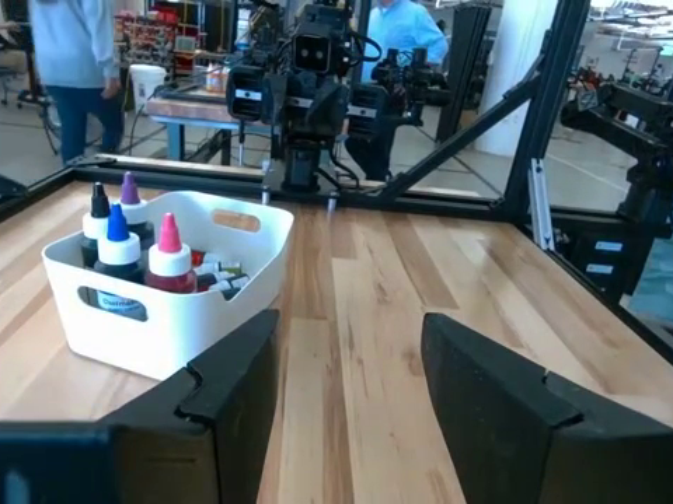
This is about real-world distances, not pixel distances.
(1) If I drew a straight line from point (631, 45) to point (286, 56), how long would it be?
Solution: Approximately 344.3 centimetres.
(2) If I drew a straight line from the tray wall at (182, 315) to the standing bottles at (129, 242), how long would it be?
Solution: Approximately 6.4 centimetres.
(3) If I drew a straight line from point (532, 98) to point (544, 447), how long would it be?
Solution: Approximately 77.0 centimetres.
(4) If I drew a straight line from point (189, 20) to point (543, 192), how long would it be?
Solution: Approximately 337.2 centimetres.
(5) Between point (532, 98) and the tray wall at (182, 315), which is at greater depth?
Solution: Point (532, 98), it's more distant.
